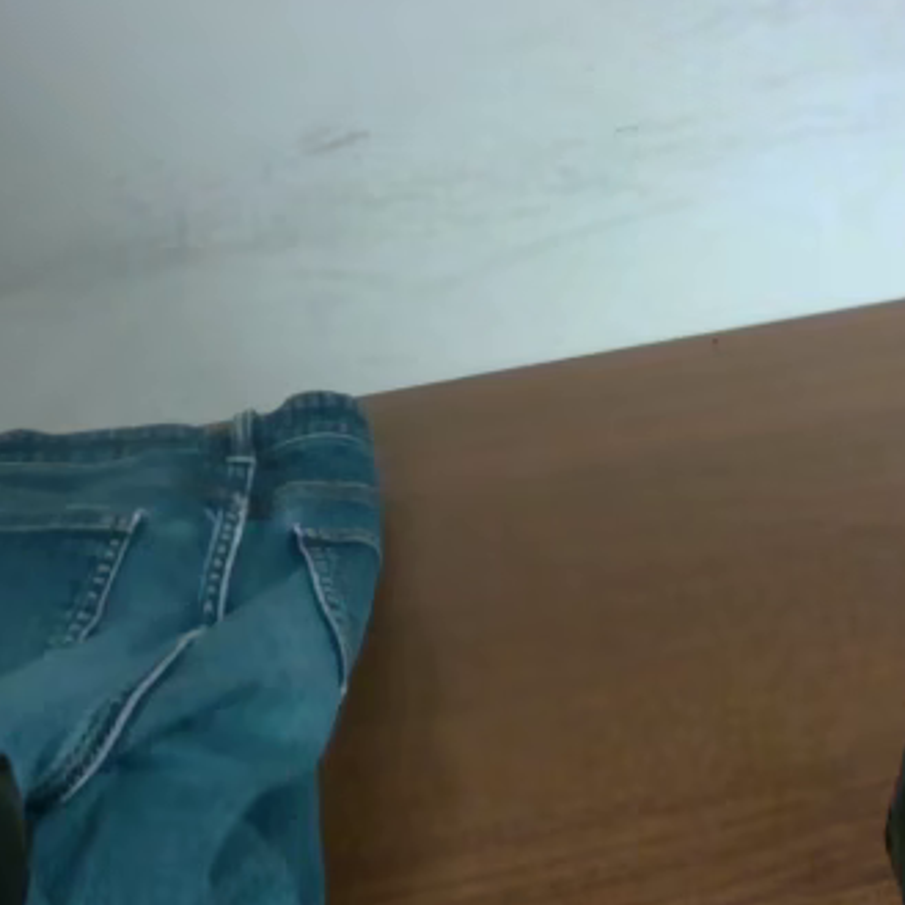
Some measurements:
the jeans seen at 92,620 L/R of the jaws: left
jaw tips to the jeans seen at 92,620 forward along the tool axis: 22.1 centimeters
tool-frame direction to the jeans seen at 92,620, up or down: down
